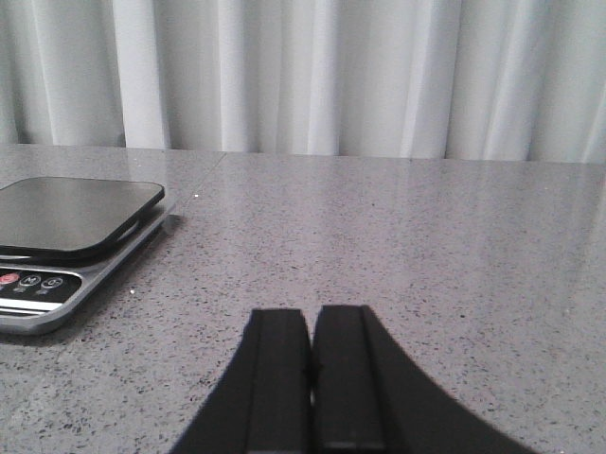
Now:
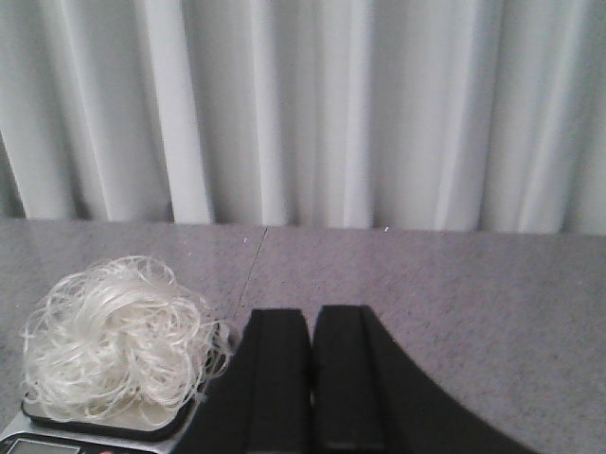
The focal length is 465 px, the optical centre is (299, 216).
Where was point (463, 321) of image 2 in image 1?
[430, 212]
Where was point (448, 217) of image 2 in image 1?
[414, 146]
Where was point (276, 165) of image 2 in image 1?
[237, 85]
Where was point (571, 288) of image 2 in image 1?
[539, 194]
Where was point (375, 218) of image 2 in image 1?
[340, 146]
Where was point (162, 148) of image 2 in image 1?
[116, 69]
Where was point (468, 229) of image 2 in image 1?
[434, 157]
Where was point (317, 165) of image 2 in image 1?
[281, 90]
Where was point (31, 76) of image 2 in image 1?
out of view
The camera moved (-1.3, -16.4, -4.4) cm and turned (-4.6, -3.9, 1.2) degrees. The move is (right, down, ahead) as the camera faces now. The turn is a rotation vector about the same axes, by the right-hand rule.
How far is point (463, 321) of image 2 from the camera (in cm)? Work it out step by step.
Same point in image 1: (430, 212)
Lens distortion: small
With the camera's turn undone = (430, 212) rotated by (4.6, 3.9, -1.2) degrees = (465, 171)
Parallax in y = 171 − 321 = -150 px
Pixels from centre = 171 − 216 = -45 px
Depth = (focal length × move down − pixels from centre × move ahead) / parallax = (465 × (-16.4) − (-45) × (-4.4)) / (-150) = (-7626 − 198) / (-150) = -7824 / (-150) = 52.2 cm
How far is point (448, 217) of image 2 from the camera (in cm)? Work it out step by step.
Same point in image 1: (414, 146)
Lens distortion: small
With the camera's turn undone = (414, 146) rotated by (4.6, 3.9, -1.2) degrees = (448, 103)
Parallax in y = 103 − 217 = -114 px
Pixels from centre = 103 − 216 = -113 px
Depth = (focal length × move down − pixels from centre × move ahead) / parallax = (465 × (-16.4) − (-113) × (-4.4)) / (-114) = (-7626 − 497.2) / (-114) = -8123.2 / (-114) = 71.3 cm
